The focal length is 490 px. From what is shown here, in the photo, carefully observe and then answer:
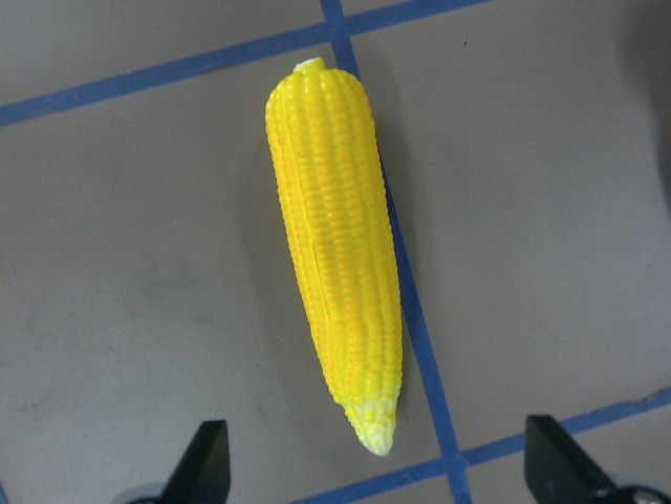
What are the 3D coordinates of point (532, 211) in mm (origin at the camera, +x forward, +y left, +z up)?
(261, -105, 23)

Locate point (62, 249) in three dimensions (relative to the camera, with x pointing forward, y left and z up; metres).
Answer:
(0.245, 0.138, 0.002)

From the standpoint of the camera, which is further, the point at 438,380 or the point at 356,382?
the point at 438,380

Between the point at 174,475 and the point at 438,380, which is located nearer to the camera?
the point at 174,475

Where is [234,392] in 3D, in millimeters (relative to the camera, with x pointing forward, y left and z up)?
(258, 54, -73)

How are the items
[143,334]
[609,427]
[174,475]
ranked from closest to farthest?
[174,475]
[143,334]
[609,427]

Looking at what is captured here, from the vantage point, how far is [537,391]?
0.887 feet

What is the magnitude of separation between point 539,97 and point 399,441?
0.199 metres

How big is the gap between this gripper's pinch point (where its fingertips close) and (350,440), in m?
0.113

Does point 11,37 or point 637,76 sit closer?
point 11,37

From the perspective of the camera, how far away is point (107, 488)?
0.843 ft

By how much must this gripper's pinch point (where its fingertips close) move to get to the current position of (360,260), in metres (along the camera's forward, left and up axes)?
(0.051, 0.002, 0.055)

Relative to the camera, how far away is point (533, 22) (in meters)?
0.252

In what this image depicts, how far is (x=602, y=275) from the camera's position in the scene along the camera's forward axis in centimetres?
26.7

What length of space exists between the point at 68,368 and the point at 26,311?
0.117ft

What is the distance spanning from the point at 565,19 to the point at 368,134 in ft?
0.438

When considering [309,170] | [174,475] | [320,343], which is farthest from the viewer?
[320,343]

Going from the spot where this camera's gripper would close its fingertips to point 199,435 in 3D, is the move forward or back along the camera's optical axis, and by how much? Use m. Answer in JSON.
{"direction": "back", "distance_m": 0.026}

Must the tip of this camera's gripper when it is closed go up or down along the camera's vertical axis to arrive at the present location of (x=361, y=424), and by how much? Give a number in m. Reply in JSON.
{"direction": "down", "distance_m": 0.024}

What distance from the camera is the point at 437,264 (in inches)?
10.23

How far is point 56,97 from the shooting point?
23.8 cm

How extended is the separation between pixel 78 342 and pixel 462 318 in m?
0.202

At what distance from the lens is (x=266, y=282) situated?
0.834 feet

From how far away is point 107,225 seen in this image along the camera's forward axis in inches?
9.66

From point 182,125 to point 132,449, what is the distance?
0.561ft

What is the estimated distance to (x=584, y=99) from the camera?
0.257 metres
